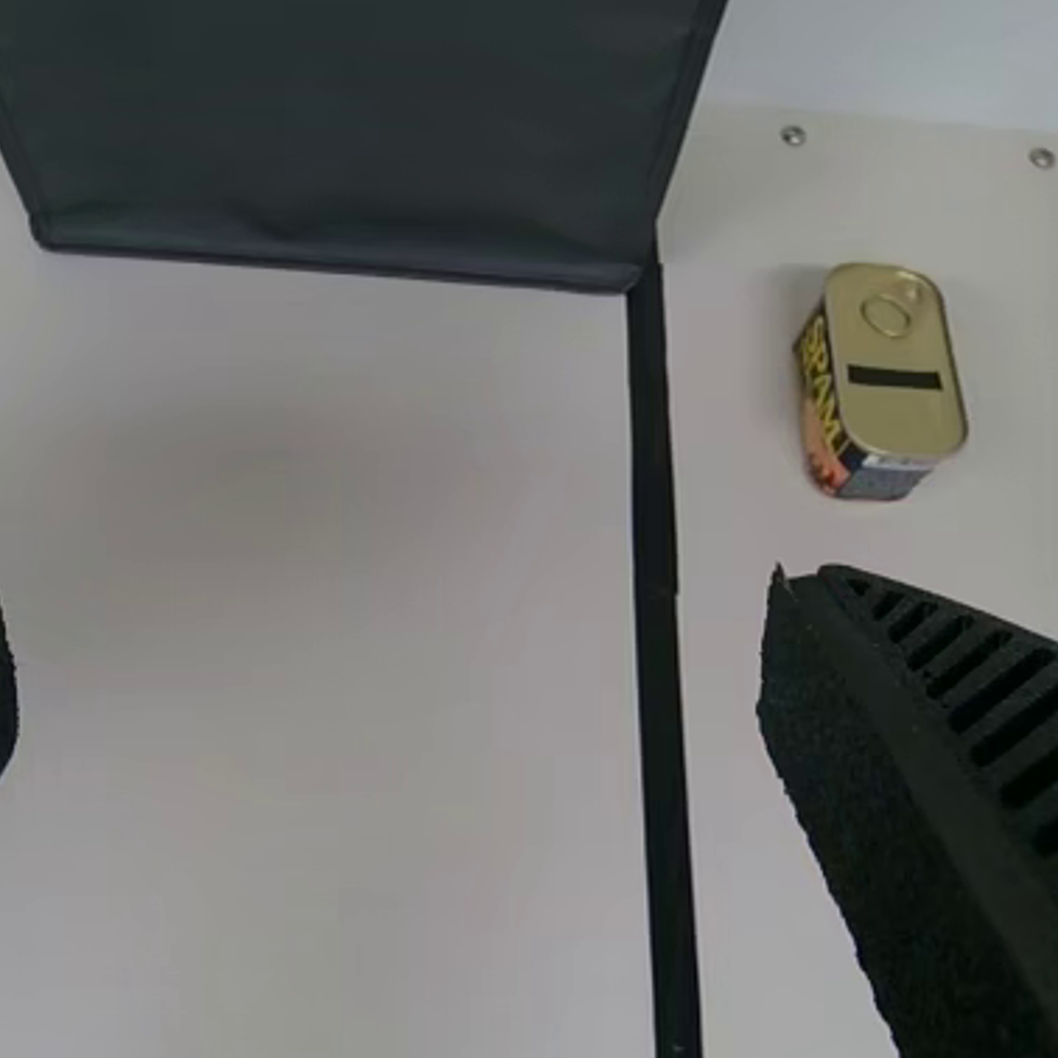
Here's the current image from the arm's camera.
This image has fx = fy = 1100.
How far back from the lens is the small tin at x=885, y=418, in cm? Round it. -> 46
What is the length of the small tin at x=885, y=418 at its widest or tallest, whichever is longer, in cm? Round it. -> 11
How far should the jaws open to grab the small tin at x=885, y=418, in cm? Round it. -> 6
